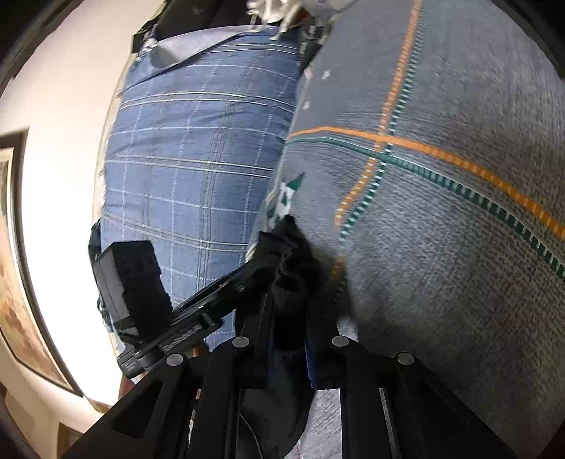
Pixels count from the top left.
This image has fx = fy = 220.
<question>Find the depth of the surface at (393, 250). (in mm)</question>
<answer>Close to 88 mm.</answer>
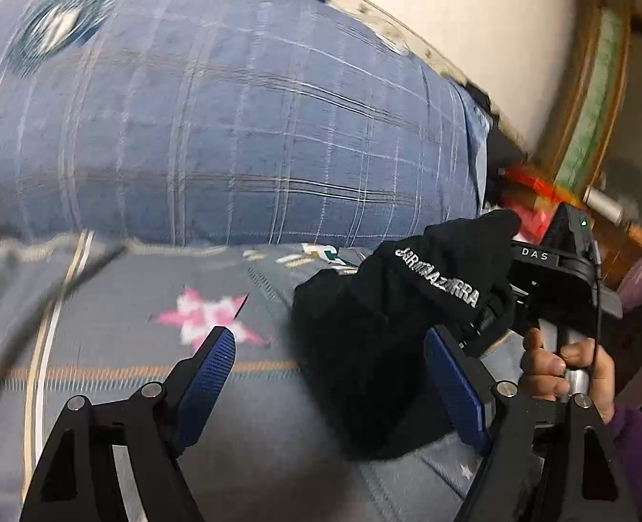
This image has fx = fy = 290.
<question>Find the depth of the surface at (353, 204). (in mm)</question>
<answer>Close to 505 mm.</answer>
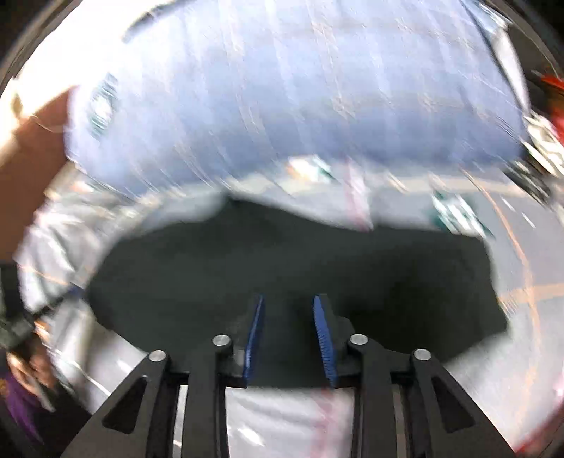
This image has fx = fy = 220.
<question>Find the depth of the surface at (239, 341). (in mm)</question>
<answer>Close to 82 mm.</answer>
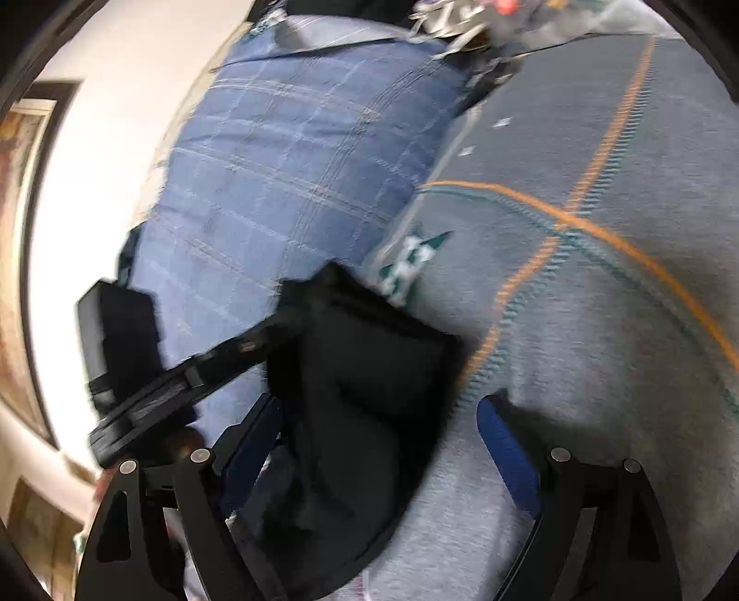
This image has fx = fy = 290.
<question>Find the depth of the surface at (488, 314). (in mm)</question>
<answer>Close to 135 mm.</answer>
